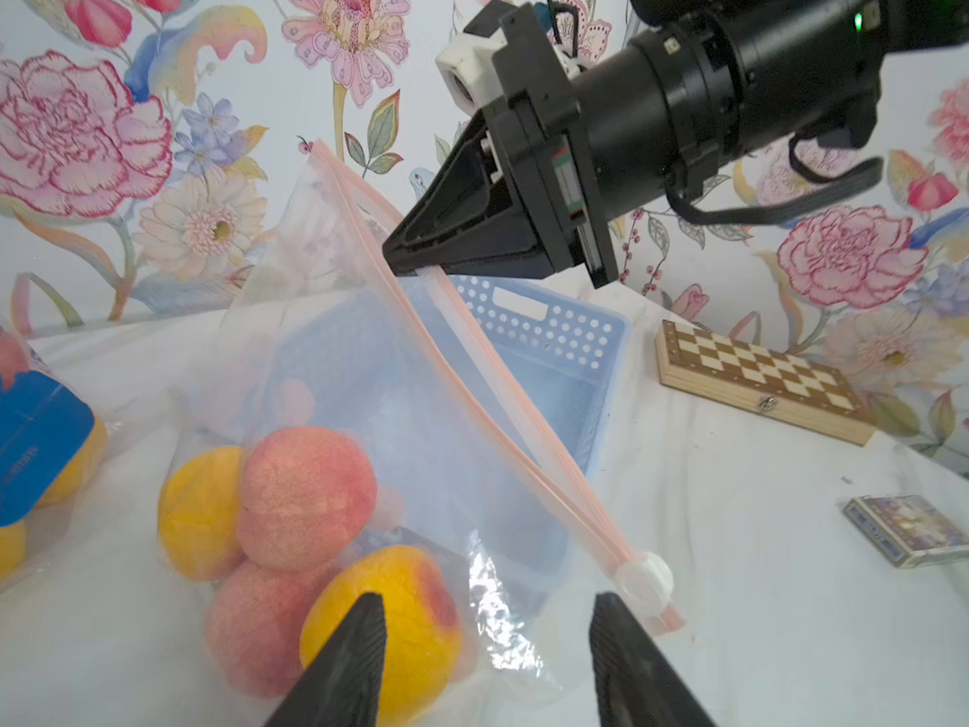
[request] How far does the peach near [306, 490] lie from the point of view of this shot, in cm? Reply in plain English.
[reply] 19.0 cm.
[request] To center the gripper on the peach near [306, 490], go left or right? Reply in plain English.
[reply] The answer is left.
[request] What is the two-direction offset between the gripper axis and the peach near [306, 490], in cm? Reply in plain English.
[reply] It's 7.8 cm left and 4.1 cm down in the gripper's frame.
